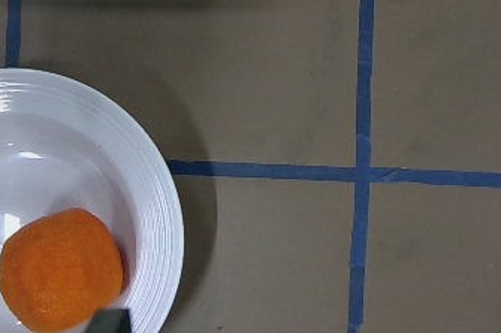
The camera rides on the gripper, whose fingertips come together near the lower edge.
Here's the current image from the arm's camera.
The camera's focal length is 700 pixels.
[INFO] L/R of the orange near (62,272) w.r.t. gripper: left
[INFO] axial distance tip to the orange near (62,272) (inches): 9.7
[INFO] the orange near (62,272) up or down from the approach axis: down
